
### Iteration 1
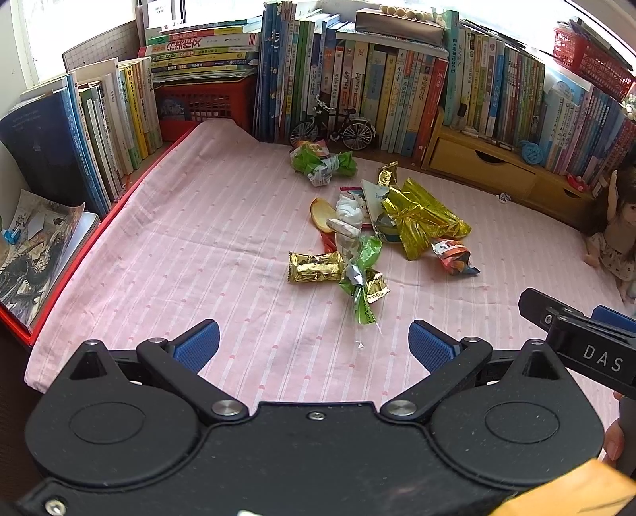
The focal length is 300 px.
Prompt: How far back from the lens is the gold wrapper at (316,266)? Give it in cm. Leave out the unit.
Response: 36.4

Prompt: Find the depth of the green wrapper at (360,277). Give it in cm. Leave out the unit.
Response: 33.6


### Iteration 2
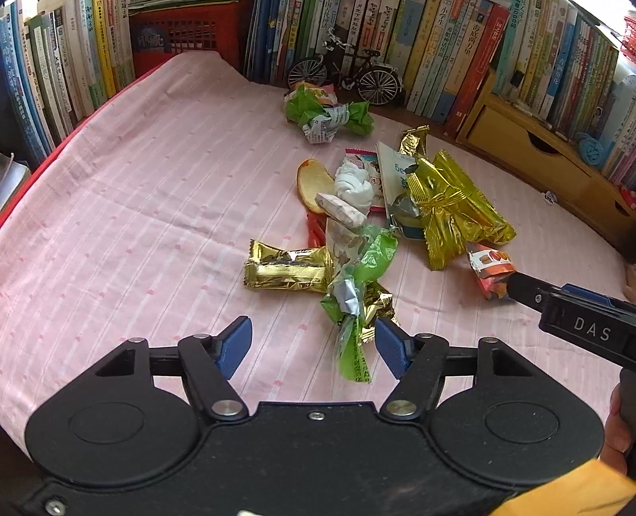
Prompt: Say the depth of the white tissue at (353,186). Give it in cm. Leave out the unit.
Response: 26.3

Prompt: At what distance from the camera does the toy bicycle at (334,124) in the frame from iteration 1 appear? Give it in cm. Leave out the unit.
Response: 56.5

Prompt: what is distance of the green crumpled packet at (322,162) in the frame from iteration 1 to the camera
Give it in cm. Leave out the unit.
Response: 49.1

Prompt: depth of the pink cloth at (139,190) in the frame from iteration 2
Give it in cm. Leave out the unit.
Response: 27.5

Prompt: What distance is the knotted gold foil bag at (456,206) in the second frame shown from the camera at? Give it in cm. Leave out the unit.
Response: 25.2

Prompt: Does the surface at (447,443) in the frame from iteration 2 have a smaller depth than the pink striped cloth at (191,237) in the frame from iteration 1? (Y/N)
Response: Y

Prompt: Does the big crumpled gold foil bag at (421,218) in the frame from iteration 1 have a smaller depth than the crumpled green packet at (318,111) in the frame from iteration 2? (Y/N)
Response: N

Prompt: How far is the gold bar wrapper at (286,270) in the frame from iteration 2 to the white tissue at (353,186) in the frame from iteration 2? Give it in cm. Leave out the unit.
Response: 10.0

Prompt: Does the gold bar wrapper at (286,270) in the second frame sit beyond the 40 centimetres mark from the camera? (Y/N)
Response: N

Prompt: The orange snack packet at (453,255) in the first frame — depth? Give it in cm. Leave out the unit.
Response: 37.5

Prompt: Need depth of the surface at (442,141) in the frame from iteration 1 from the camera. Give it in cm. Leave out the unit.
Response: 50.8

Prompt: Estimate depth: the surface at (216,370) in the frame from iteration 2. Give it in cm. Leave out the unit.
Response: 7.5

